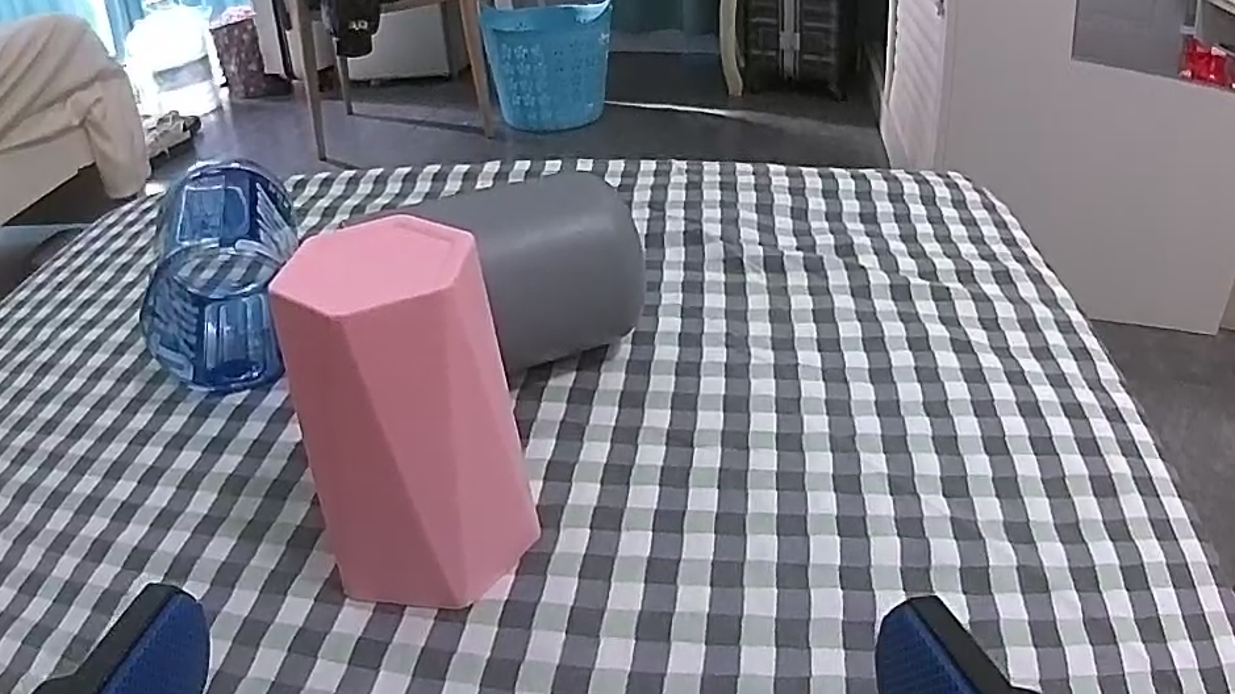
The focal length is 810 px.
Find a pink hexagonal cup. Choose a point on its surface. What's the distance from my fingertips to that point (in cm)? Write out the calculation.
Where the fingertips would meet: pixel (554, 586), depth: about 12.9 cm
Pink hexagonal cup: pixel (382, 313), depth: about 17.9 cm
Forward = object depth - fingertip depth = 17.9 - 12.9 = 5.0 cm
Right of the fingertips: about -3.8 cm
Down from the fingertips: about -4.8 cm
Total distance = sqrt(forward^2 + right^2 + down^2) = sqrt(5.0^2 + (-3.8)^2 + (-4.8)^2) = 7.9 cm
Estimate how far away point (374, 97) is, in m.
2.511
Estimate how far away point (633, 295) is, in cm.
29.4
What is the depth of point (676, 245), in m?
0.386
